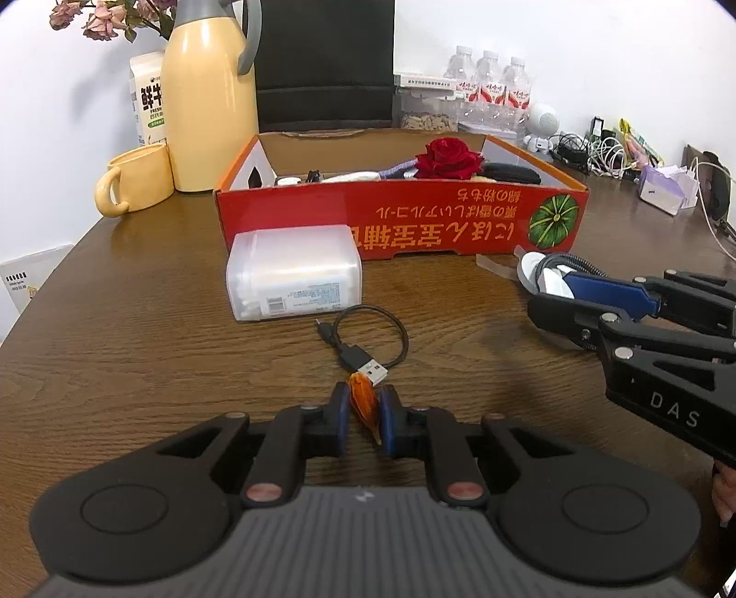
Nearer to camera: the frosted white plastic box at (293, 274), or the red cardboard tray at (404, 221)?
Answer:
The frosted white plastic box.
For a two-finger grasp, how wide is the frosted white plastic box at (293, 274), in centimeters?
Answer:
8.3 cm.
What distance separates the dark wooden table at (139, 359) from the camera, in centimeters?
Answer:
18.9 cm.
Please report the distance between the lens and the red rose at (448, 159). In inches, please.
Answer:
10.6 in.
